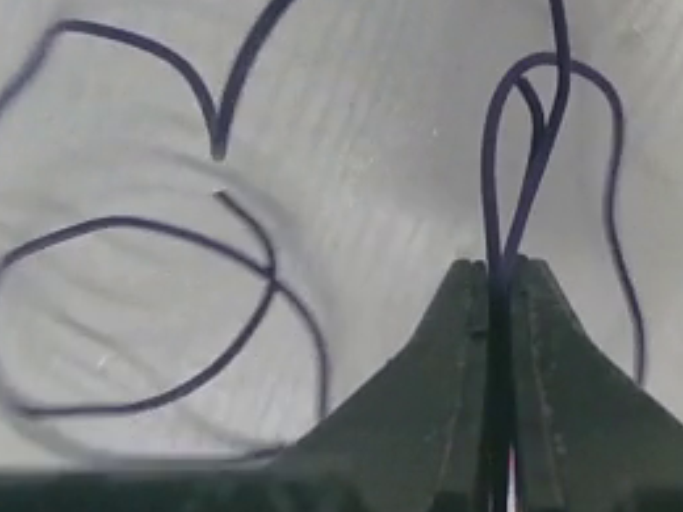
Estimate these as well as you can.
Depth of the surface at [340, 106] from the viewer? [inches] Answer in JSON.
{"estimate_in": 7.1}
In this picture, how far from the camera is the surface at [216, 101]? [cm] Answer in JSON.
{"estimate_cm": 18.3}
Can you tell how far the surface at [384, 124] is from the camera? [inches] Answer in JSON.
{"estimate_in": 7.1}
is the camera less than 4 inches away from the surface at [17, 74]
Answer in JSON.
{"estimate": false}
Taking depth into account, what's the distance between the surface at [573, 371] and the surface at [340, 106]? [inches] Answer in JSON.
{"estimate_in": 3.6}
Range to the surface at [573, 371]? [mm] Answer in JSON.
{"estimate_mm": 99}
